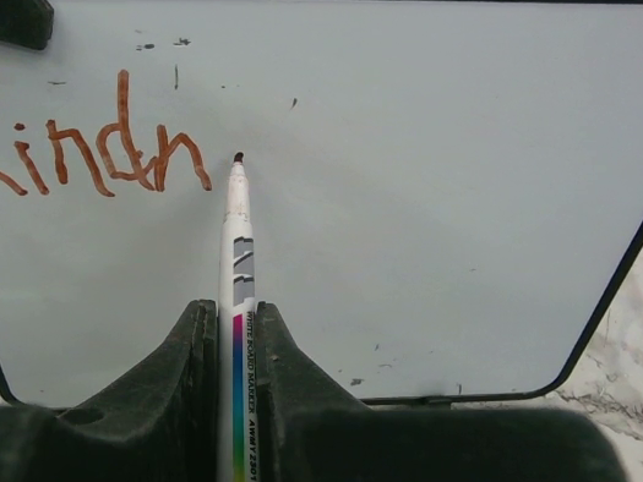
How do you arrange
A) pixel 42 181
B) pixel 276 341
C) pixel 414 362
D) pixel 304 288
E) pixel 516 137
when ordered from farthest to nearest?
pixel 414 362, pixel 304 288, pixel 516 137, pixel 42 181, pixel 276 341

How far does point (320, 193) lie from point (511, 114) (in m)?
0.07

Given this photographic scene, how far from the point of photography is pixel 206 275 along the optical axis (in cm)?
22.5

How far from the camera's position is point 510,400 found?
12.14 inches

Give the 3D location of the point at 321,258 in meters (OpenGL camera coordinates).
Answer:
(-0.001, -0.008, -0.228)

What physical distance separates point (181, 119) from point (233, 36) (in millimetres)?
34

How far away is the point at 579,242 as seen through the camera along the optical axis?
24.3 centimetres

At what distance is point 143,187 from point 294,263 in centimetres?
7.1

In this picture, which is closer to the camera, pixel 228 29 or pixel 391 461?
pixel 391 461

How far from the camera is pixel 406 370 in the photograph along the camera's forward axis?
0.28 meters

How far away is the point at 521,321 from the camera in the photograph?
0.881 feet

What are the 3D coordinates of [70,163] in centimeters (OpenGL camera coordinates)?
(-9.2, 2.9, -18.5)

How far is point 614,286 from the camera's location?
0.26 metres

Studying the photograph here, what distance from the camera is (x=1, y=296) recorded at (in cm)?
21.5

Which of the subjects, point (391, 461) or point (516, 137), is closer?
point (391, 461)

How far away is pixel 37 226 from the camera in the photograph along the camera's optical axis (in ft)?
0.65

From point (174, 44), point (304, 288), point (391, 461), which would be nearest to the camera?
point (391, 461)

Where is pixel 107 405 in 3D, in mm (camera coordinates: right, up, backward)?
(-31, -24, -73)

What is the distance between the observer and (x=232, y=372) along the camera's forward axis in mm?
124

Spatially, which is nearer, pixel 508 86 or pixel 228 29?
pixel 228 29

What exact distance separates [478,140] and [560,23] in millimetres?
45

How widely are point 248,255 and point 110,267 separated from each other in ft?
0.31

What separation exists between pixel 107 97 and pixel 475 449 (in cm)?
17.3
